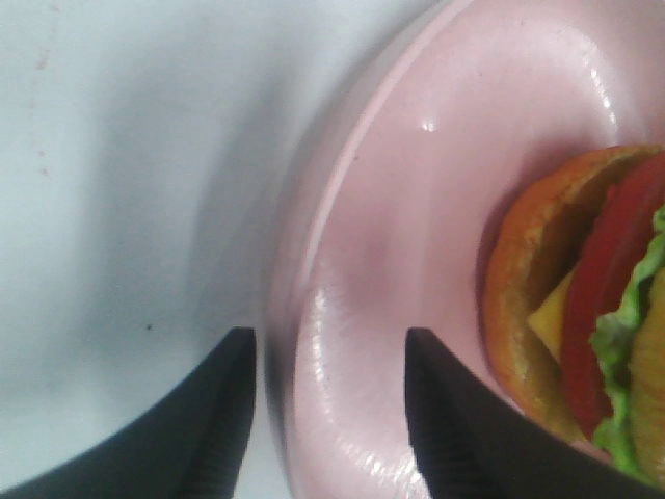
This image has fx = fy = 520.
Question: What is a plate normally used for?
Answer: It is normally used for holding or serving food.

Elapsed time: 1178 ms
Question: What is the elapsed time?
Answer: 1178 ms

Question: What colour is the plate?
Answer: The plate is pink.

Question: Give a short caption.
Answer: A gripper hovers over a plate holding a toy-like burger on a pale surface.

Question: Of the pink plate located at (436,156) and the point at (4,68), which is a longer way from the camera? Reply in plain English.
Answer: Given the pink plate located at (436,156) and the point at (4,68), the farther one from the lens is the pink plate located at (436,156).

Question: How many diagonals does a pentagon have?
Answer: A pentagon has five diagonals.

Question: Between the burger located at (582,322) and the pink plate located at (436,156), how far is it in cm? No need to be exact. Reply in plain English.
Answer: The pink plate located at (436,156) and the burger located at (582,322) are 6 centimeters apart.

